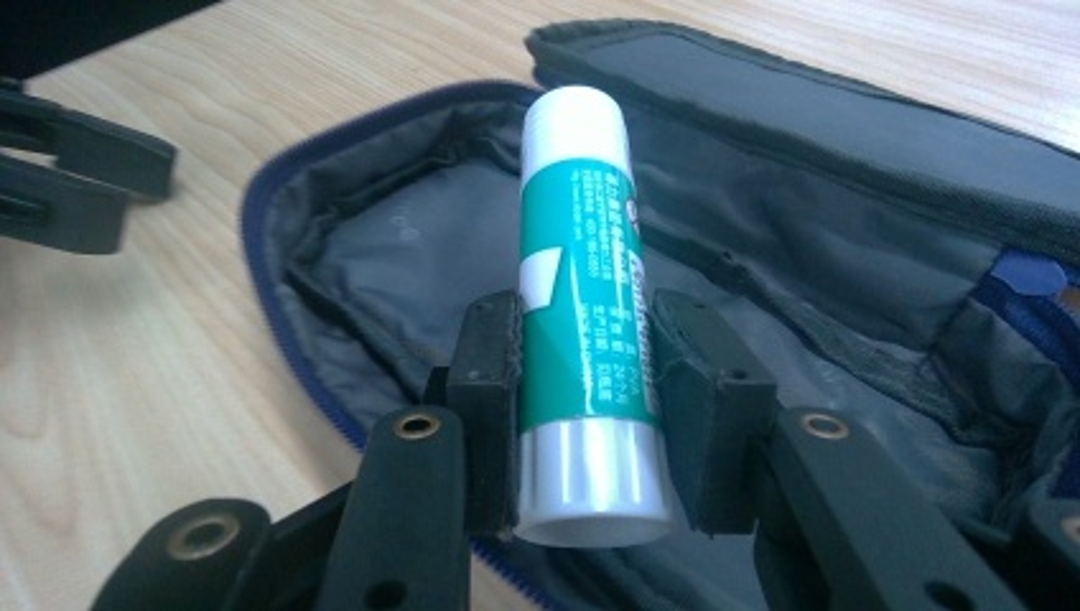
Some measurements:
Operator: Please report the distance between the lens and the smooth cylindrical glue stick at (594,497).
Robot: 7 centimetres.
Operator: teleop here, will the smooth cylindrical glue stick at (594,497) fit between the pads at 4 centimetres open?
Robot: Yes.
